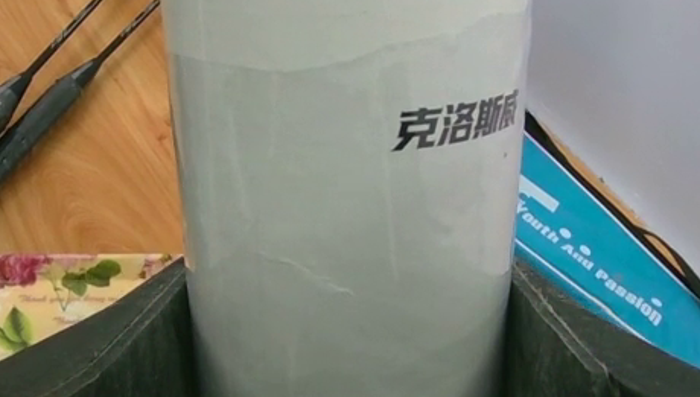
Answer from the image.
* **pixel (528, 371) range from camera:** 10.9 cm.
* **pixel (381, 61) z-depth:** 8.4 cm.
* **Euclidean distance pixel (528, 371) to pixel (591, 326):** 1.4 cm.
